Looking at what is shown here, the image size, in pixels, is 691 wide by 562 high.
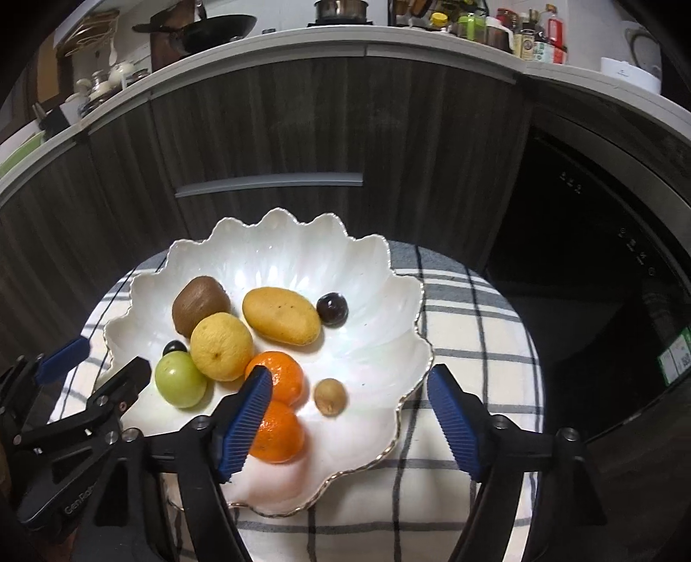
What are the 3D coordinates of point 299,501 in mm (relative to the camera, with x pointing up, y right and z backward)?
(-107, -26, -109)

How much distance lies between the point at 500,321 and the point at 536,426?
0.406 feet

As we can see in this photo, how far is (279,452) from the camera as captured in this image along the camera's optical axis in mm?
148

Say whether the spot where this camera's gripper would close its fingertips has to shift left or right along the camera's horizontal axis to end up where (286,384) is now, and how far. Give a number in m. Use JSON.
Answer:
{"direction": "left", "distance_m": 0.046}

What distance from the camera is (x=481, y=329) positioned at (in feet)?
0.84

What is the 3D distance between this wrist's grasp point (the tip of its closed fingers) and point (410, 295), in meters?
0.10

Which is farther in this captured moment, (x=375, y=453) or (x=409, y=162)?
(x=409, y=162)

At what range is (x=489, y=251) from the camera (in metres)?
0.75

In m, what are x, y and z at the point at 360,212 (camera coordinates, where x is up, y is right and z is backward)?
(0.239, 0.033, -0.717)

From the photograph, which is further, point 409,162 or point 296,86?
point 409,162

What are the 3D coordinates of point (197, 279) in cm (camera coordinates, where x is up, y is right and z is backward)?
(1.8, -14.6, -22.6)

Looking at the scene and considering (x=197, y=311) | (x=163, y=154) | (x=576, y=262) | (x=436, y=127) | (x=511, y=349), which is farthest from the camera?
(x=163, y=154)

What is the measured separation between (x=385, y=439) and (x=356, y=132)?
2.066ft

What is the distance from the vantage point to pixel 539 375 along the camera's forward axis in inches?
8.46

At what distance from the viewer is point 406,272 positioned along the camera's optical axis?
0.31m

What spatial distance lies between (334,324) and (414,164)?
1.740 feet

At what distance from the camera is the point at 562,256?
39.7 cm

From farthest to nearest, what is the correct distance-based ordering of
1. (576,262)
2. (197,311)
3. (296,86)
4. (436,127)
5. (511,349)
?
(436,127)
(296,86)
(576,262)
(511,349)
(197,311)

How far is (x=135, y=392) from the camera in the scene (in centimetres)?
10.5

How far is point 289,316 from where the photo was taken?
0.22 meters

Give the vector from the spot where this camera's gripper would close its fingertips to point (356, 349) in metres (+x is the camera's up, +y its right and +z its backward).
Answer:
(-0.009, 0.006, -0.104)

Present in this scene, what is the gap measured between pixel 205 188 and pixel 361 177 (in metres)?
0.46

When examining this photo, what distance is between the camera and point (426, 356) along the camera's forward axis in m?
0.16

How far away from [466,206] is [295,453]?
727mm

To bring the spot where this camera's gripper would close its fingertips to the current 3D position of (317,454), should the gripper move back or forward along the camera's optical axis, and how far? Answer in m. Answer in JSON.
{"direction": "forward", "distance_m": 0.035}

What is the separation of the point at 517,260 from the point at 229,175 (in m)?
0.81

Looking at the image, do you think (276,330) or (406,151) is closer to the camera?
(276,330)
